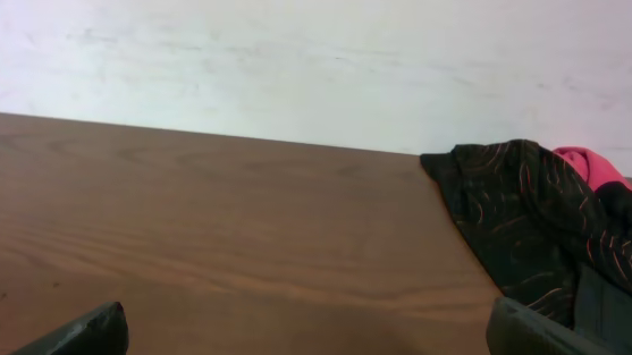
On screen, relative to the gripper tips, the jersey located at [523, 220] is higher.
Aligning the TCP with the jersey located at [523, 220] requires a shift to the right.
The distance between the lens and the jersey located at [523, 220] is 42.4 cm.
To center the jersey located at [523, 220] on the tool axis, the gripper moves 25.2 cm right and 13.1 cm down.
